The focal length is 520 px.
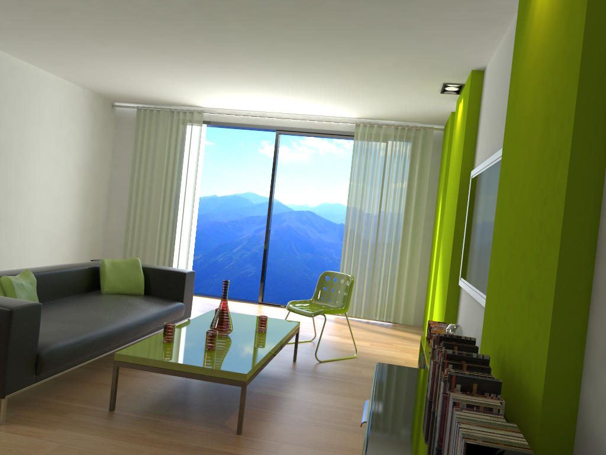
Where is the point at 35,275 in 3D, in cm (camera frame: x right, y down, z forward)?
(-206, 37, 403)

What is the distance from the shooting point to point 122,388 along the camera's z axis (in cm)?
349

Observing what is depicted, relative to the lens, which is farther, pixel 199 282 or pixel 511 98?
pixel 199 282

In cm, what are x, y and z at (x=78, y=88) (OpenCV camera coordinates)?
(-288, -178, 672)

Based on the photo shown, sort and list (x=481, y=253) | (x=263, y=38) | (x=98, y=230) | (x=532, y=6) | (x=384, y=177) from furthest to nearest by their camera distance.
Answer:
(x=98, y=230)
(x=384, y=177)
(x=263, y=38)
(x=481, y=253)
(x=532, y=6)

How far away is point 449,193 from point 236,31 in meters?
2.55

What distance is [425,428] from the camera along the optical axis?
1.78 metres

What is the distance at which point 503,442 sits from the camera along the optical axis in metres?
1.23

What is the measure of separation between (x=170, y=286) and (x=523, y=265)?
3.73m

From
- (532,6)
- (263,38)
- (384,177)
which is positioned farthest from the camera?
(384,177)

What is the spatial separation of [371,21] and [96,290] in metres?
3.38

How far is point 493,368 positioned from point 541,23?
1454 millimetres

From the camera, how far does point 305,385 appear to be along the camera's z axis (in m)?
3.94

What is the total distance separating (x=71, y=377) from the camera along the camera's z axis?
142 inches

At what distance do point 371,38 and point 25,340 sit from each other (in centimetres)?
306

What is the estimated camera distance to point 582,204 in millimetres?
1558

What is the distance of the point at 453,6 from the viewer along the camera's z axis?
3.21 metres

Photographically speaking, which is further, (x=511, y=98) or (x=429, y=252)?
(x=429, y=252)

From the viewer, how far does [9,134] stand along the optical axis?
5.63 metres

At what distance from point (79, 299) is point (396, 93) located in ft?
11.9

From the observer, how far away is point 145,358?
3050 mm

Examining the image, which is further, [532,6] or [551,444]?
[532,6]

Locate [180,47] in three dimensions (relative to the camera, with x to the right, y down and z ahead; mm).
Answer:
(-1080, -1587, 4638)
